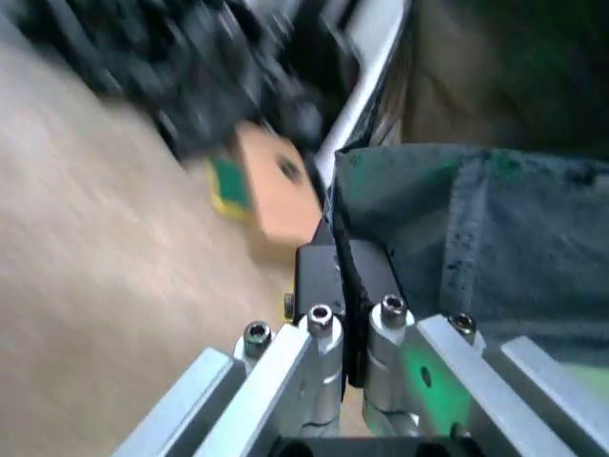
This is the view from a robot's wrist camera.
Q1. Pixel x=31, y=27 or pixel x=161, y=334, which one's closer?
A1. pixel x=161, y=334

